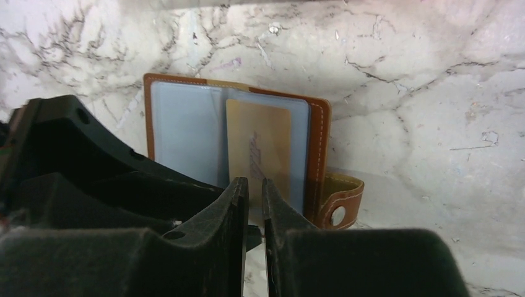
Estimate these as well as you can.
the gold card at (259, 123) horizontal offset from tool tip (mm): right by 3
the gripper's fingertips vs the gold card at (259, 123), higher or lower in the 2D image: lower
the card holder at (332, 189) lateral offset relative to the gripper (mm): right by 46
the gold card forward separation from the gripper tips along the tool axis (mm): 31
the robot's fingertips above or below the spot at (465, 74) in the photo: below
